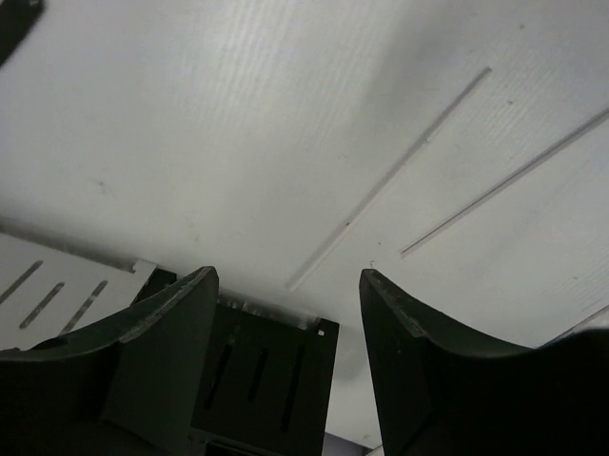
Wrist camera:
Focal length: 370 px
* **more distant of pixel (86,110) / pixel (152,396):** Pixel (86,110).
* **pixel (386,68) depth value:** 21.2 cm.
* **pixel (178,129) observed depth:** 26.3 cm.
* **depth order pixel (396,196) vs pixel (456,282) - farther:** Pixel (456,282).
